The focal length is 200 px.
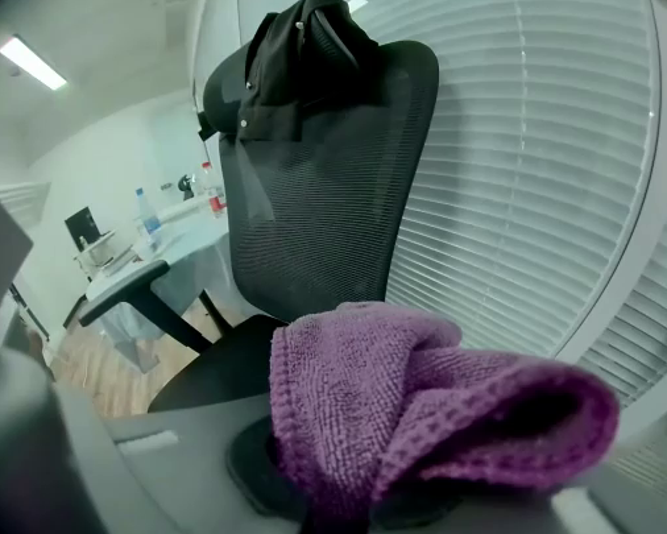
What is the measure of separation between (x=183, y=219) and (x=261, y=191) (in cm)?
62.0

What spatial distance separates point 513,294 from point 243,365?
0.611 metres

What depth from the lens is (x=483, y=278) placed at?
0.895ft

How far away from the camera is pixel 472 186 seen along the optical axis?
0.239 m

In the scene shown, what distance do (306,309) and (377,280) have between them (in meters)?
0.191

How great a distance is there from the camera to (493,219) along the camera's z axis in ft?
0.752

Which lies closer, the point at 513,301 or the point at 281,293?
the point at 513,301

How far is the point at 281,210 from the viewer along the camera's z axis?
1.256 ft

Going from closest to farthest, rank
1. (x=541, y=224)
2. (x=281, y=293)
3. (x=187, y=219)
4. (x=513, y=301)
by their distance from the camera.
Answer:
1. (x=541, y=224)
2. (x=513, y=301)
3. (x=281, y=293)
4. (x=187, y=219)

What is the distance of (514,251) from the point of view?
0.215 metres

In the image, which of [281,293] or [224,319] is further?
[224,319]

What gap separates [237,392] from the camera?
15.92 inches

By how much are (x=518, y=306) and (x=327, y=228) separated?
340mm

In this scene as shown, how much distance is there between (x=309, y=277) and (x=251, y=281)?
0.206 meters

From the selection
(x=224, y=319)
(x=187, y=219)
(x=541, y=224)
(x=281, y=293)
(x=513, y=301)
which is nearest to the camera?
(x=541, y=224)

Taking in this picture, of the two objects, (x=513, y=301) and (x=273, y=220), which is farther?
(x=273, y=220)

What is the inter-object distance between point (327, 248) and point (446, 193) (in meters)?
0.217

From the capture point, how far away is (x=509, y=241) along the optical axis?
21.8 centimetres

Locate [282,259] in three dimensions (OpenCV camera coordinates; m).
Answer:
(-0.105, -0.017, 0.412)

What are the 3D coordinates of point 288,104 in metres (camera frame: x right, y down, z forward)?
(-0.075, -0.243, 0.256)

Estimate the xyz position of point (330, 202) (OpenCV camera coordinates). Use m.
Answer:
(-0.007, -0.103, 0.312)

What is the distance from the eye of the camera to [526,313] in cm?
21.8

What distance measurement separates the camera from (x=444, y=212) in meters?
0.293
